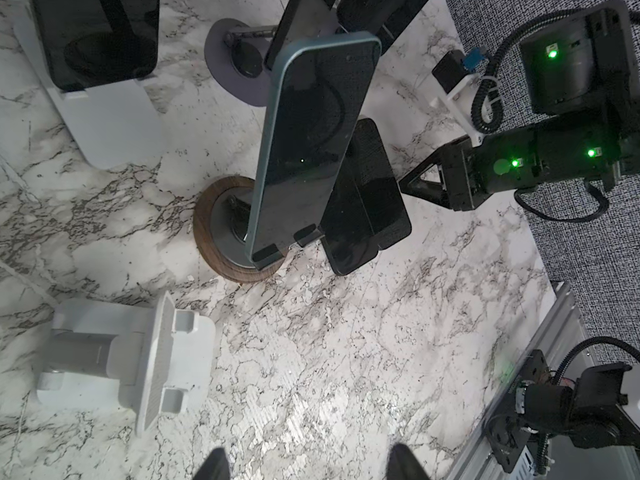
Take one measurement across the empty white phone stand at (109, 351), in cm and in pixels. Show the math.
Real size ≈ 11.4 cm
Edges: (49, 333), (209, 382)
Size in pixels = √((209 − 49)² + (382 − 333)²) = 167 px
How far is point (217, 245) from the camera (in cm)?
30.3
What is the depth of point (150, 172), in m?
0.29
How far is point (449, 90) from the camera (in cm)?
36.3
